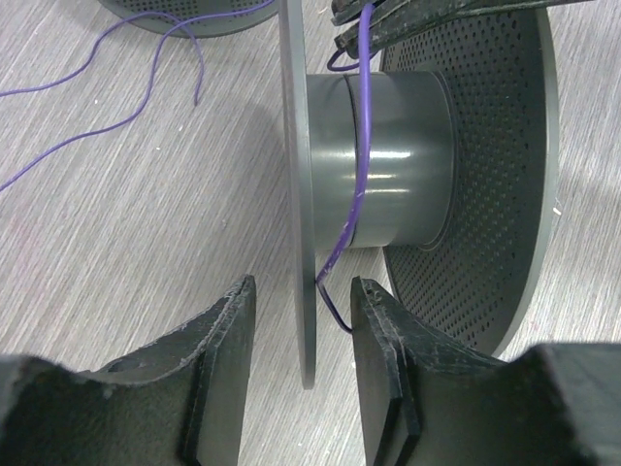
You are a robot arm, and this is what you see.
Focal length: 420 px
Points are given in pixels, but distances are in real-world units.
Measure point (x=203, y=420) to point (x=38, y=294), straight line. Reply in plain English. My estimate is 26.4 centimetres.
Along the viewing direction, how far away is point (x=16, y=345)? Reply in plain English. Approximately 27.2 centimetres.
What's the depth to point (x=38, y=294)? Reply in plain English. Looks like 27.8 centimetres.
Which one is deeper in the image, point (x=239, y=403) or point (x=166, y=375)? Reply in plain English. Point (x=239, y=403) sits farther back.
Okay, point (x=203, y=420) versus point (x=227, y=72): which one's closer to the camera? Reply in plain English. Point (x=203, y=420) is closest.
Estimate depth: point (x=233, y=20). Reply in plain English. 31.5 centimetres from the camera.
